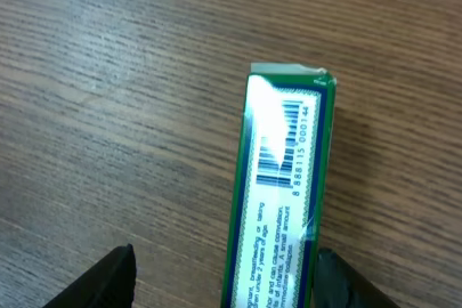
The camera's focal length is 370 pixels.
[request] distance gripper fingertips→the white barcode label at x=284, y=107?
[reply] 4.4 cm
